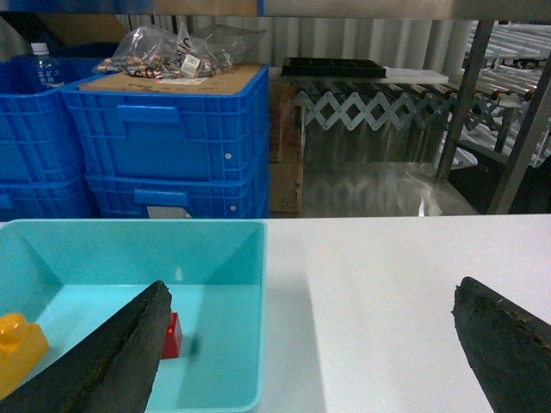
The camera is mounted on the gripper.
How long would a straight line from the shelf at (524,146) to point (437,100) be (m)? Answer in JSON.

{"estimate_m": 0.599}

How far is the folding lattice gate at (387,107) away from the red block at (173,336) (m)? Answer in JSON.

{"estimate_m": 1.397}

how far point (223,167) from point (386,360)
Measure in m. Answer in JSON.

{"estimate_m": 0.413}

